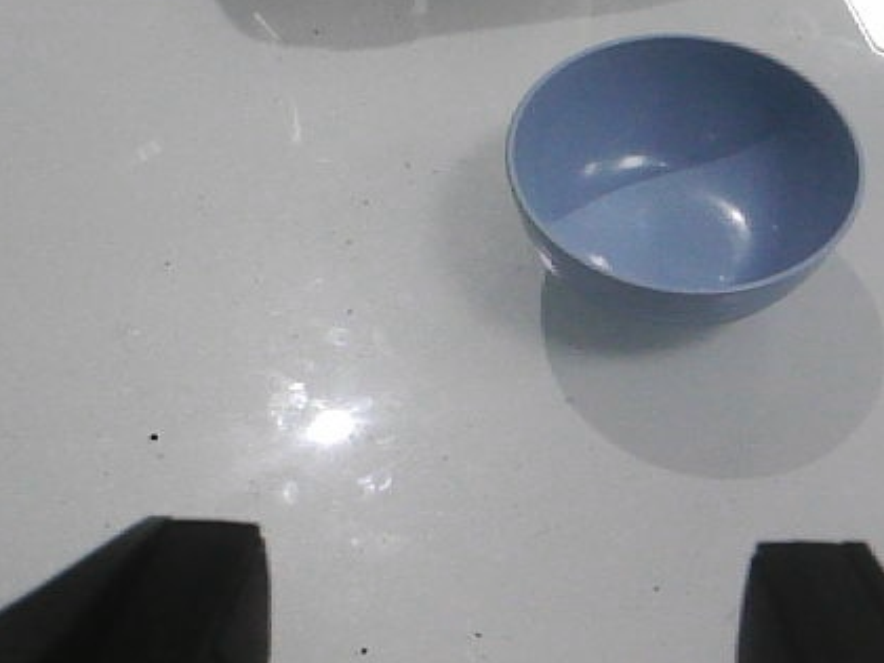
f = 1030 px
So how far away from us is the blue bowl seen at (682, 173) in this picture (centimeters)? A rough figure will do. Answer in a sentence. The blue bowl seen at (682, 173) lies at roughly 45 cm from the camera.
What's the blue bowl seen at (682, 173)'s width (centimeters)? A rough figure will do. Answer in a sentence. The blue bowl seen at (682, 173) has a width of 13 cm.
